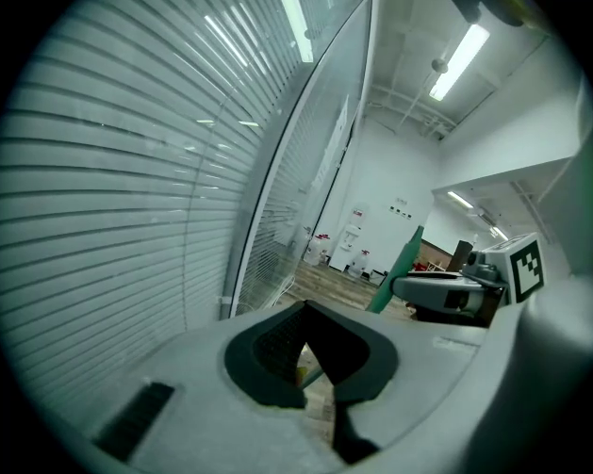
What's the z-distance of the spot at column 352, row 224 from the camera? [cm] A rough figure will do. 252cm.
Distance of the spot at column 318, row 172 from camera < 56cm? Nope.
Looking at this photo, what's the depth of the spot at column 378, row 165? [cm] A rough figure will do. 234cm.
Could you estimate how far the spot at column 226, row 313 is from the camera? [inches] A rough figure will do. 18in.
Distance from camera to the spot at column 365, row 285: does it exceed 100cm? Yep.
